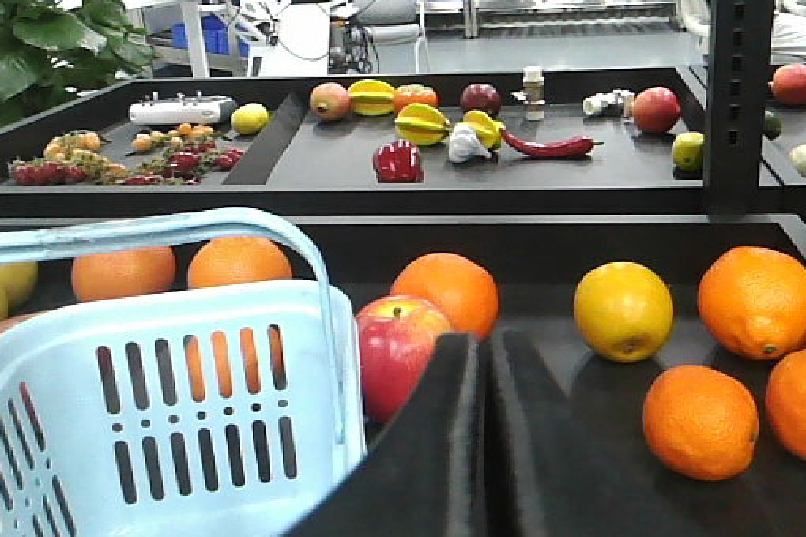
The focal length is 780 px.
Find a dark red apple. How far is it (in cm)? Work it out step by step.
Position in the image: (478, 95)
Edges: (461, 94), (502, 102)
Span in pixels = √((502 - 461)² + (102 - 94)²) = 42 px
True span ≈ 7.6 cm
Distance from the camera = focal length · true span / span in pixels = 780 · 7.6 / 42 = 141.1 cm
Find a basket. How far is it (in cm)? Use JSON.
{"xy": [127, 482], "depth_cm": 49.2}
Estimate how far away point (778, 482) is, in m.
0.523
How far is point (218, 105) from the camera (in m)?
1.501
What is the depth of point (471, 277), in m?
0.671
